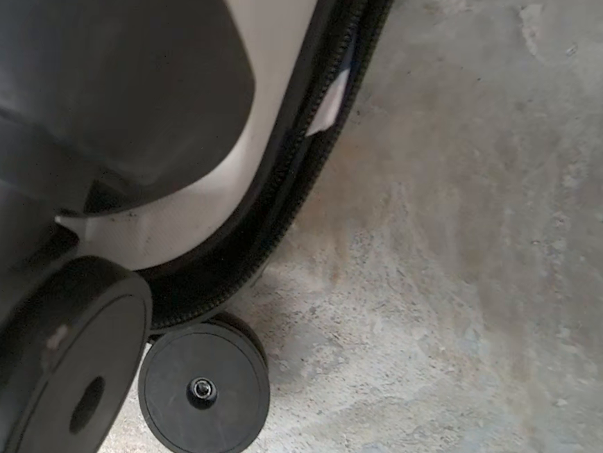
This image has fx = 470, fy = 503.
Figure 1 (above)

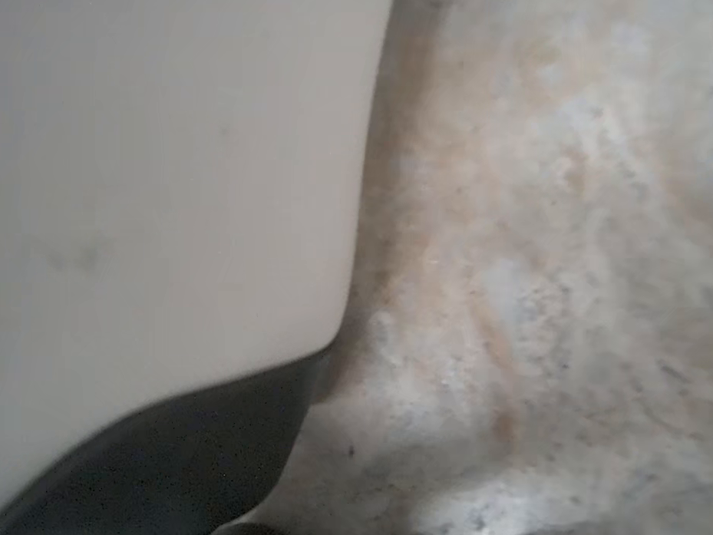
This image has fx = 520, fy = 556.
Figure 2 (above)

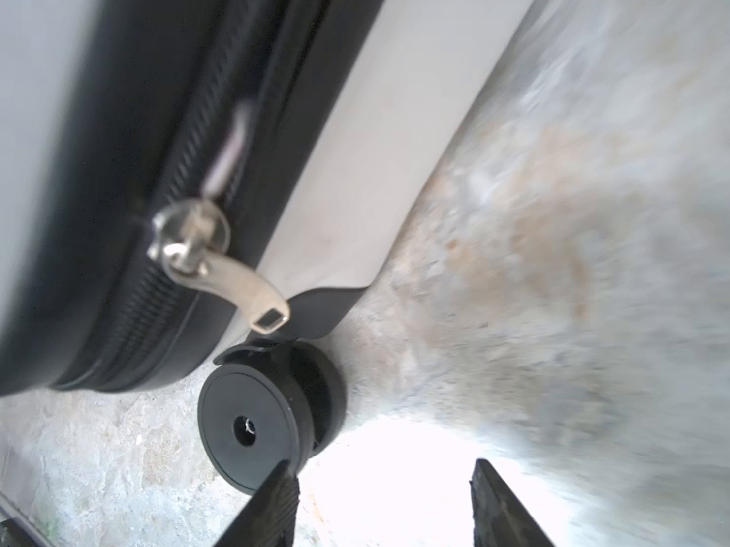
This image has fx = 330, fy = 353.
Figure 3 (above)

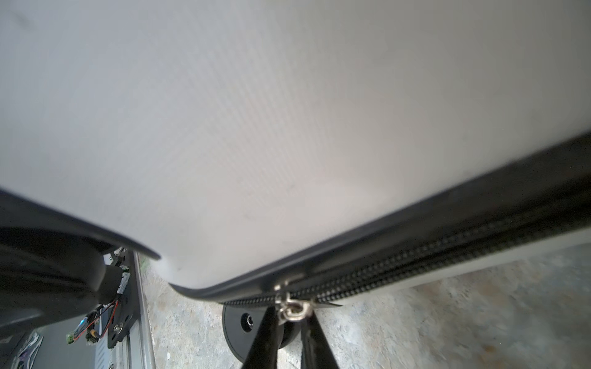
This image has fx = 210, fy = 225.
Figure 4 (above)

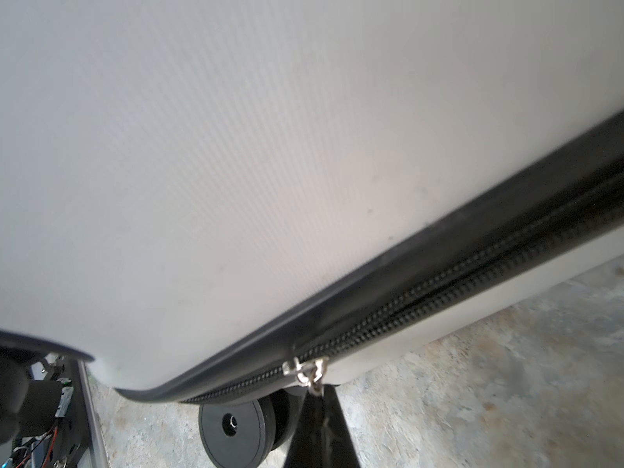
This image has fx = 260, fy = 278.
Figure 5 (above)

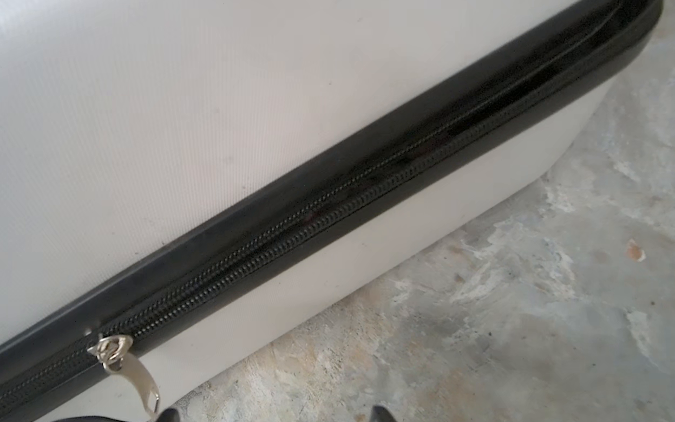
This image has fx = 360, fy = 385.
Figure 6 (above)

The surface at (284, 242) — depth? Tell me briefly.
12.3 cm.
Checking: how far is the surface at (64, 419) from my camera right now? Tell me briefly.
Around 13.7 cm.
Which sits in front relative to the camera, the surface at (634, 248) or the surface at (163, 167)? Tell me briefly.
The surface at (163, 167) sits closer.
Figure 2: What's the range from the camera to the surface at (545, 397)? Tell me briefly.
About 8.5 cm from the camera.
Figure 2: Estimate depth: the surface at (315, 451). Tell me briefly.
Roughly 11.5 cm from the viewpoint.
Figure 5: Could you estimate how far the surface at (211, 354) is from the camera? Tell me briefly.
Its depth is about 7.3 cm.
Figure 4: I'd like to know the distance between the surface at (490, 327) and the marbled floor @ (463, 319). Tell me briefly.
About 1.2 cm, straight-line.
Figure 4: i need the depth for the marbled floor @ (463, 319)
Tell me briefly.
13.0 cm, roughly.
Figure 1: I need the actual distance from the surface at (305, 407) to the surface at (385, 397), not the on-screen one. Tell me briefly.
It comes to 3.6 cm.
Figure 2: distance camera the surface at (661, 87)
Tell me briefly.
About 7.6 cm.
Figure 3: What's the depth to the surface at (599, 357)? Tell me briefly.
I'd say 11.6 cm.
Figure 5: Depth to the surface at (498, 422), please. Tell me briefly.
The depth is 13.2 cm.
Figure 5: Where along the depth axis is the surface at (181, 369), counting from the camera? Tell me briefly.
7.7 cm from the camera.
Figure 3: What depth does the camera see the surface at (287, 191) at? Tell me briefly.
I'd say 8.1 cm.
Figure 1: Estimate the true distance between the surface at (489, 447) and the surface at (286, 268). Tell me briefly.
Estimated: 11.1 cm.
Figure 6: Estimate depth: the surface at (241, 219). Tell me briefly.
The surface at (241, 219) sits about 10.8 cm away.
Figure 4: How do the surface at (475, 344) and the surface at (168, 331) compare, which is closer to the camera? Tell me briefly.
The surface at (475, 344), it seems.
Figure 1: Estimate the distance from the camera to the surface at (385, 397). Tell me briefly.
Close to 23.7 cm.
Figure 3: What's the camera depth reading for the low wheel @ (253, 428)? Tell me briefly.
Depth: 14.8 cm.
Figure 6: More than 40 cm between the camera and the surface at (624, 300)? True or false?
False
